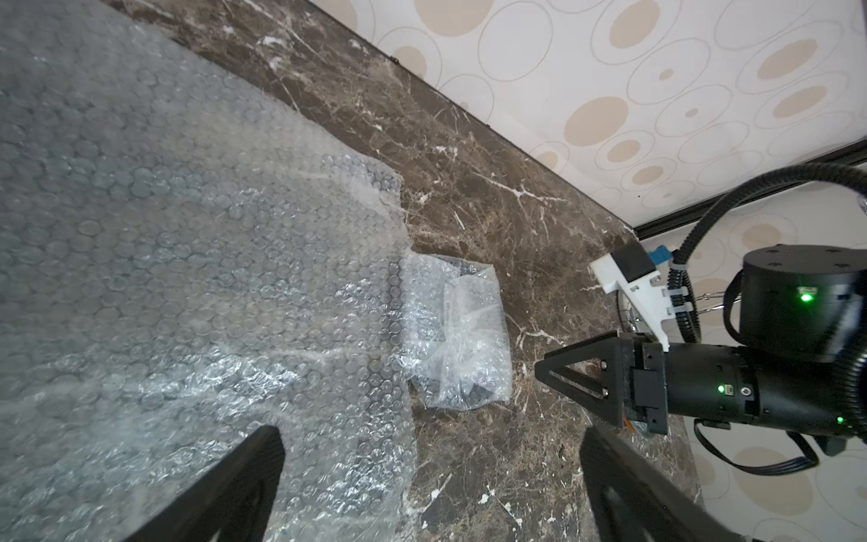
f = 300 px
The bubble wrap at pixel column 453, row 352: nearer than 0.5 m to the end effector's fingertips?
yes
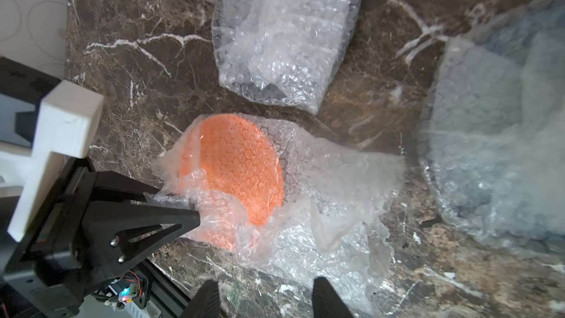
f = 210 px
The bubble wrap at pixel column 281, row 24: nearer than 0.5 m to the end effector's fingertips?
yes
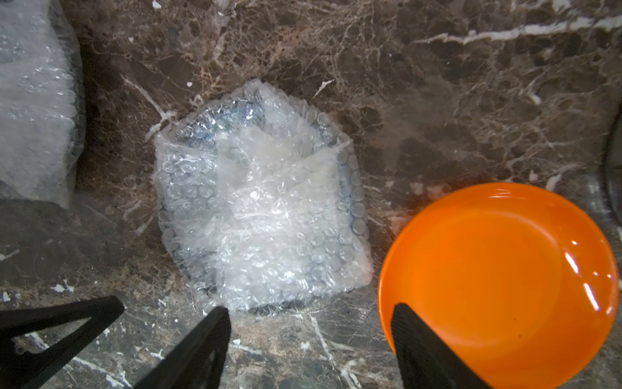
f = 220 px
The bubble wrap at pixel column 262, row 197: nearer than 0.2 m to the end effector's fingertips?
yes
